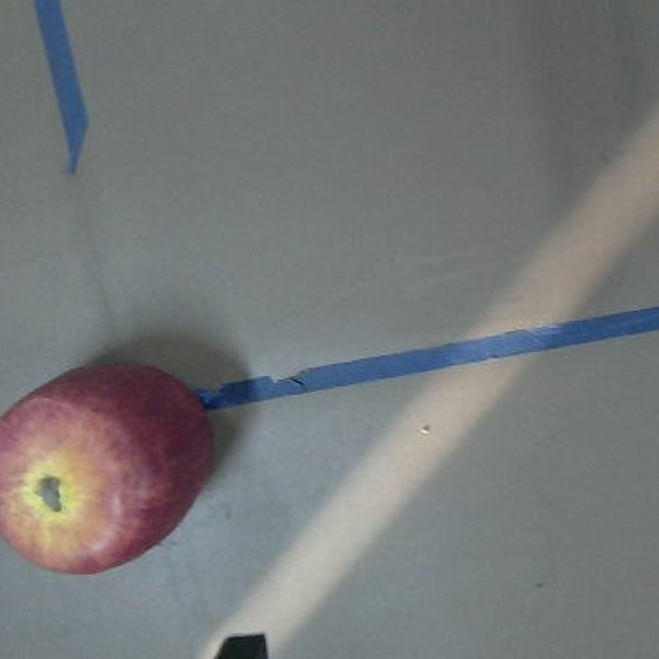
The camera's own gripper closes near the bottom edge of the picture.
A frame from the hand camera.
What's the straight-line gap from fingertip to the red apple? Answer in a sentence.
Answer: Right now, the red apple is 176 mm from the gripper tips.
